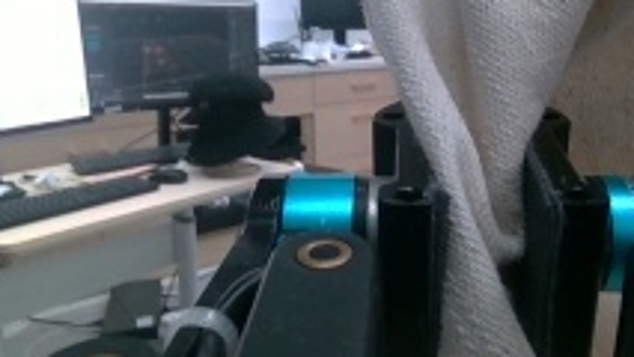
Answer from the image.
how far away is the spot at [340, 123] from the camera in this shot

About 3.18 m

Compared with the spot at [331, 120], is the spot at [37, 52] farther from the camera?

No

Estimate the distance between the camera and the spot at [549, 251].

About 0.08 m

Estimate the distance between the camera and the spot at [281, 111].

About 2.99 m

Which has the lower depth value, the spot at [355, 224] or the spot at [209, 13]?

The spot at [355, 224]

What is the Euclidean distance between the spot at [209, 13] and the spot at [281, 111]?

About 1.02 m

